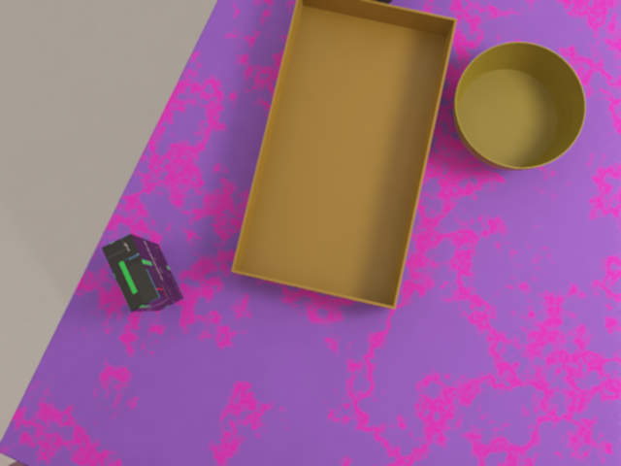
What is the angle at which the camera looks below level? 84°
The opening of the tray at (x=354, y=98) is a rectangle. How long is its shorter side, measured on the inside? 17.2 cm
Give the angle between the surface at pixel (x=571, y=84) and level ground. 82°
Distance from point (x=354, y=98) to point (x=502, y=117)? 17.0 cm
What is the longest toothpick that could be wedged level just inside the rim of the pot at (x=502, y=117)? 13.6 cm
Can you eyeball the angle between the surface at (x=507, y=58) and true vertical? 15°
